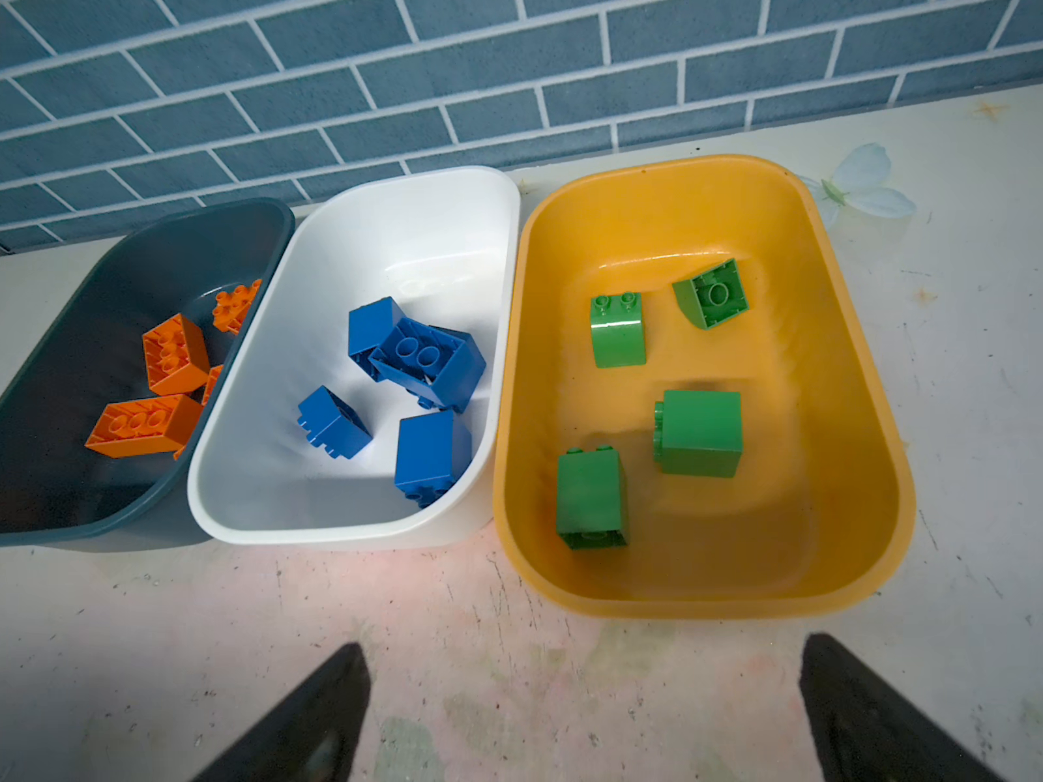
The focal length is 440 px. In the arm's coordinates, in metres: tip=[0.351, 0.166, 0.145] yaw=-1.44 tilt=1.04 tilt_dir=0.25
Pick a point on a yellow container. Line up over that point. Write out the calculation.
Yellow container: at (788, 539)
Where the gripper would land: (633, 682)
Offset right in the image ≈ 0.082 m
Offset up in the image ≈ 0.058 m
Image right, in the arm's axes = (cos(yaw), sin(yaw)) = (cos(-1.44), sin(-1.44)) = (0.130, -0.991)
Image up, in the arm's axes = (-sin(yaw), cos(yaw)) = (0.991, 0.130)
Move = offset right · image right + offset up · image up = 0.082 · (0.130, -0.991) + 0.058 · (0.991, 0.130) = (0.068, -0.074) m
Target = tip + move = (0.351, 0.166) + (0.068, -0.074) = (0.419, 0.092) m
Distance to move = √(0.068² + (-0.074)²) = 0.100 m
Lined up before moving (within 0.02 m)? 0.100 ≥ 0.02, so no
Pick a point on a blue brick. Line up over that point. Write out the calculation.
Blue brick: at (549, 50)
Where the gripper would land: (633, 682)
Offset right in the image ≈ -0.030 m
Offset up in the image ≈ 0.429 m
Image right, in the arm's axes = (cos(yaw), sin(yaw)) = (cos(-1.44), sin(-1.44)) = (0.130, -0.991)
Image up, in the arm's axes = (-sin(yaw), cos(yaw)) = (0.991, 0.130)
Move = offset right · image right + offset up · image up = -0.030 · (0.130, -0.991) + 0.429 · (0.991, 0.130) = (0.421, 0.085) m
Target = tip + move = (0.351, 0.166) + (0.421, 0.085) = (0.772, 0.251) m
Distance to move = √(0.421² + 0.085²) = 0.429 m
Lined up before moving (within 0.02 m)? 0.429 ≥ 0.02, so no
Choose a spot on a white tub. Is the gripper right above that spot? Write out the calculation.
White tub: at (414, 240)
Where the gripper would land: (633, 682)
Offset right in the image ≈ -0.149 m
Offset up in the image ≈ 0.286 m
Image right, in the arm's axes = (cos(yaw), sin(yaw)) = (cos(-1.44), sin(-1.44)) = (0.130, -0.991)
Image up, in the arm's axes = (-sin(yaw), cos(yaw)) = (0.991, 0.130)
Move = offset right · image right + offset up · image up = -0.149 · (0.130, -0.991) + 0.286 · (0.991, 0.130) = (0.264, 0.185) m
Target = tip + move = (0.351, 0.166) + (0.264, 0.185) = (0.615, 0.351) m
Distance to move = √(0.264² + 0.185²) = 0.322 m
Lined up (within 0.02 m)? 0.322 ≥ 0.02, so no
